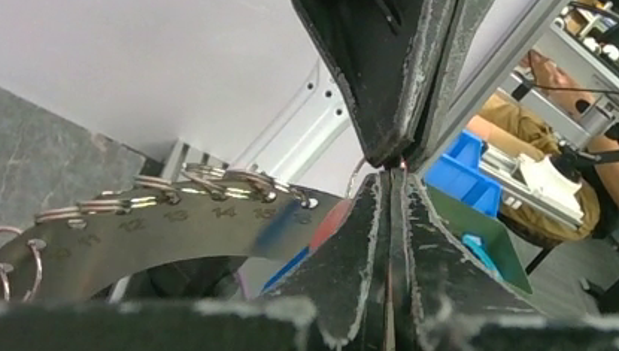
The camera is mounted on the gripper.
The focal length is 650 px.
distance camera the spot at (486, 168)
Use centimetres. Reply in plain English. The spot at (486, 168) lies at roughly 141.3 centimetres from the camera.
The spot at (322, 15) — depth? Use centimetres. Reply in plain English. In this image, the depth of the spot at (322, 15) is roughly 20.3 centimetres.
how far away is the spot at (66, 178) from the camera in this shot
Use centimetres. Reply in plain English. The spot at (66, 178) appears at a camera distance of 76.2 centimetres.
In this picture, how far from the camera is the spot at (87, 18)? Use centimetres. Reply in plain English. In this image, the depth of the spot at (87, 18) is roughly 81.5 centimetres.
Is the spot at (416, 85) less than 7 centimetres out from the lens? no
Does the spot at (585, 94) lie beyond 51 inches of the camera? no
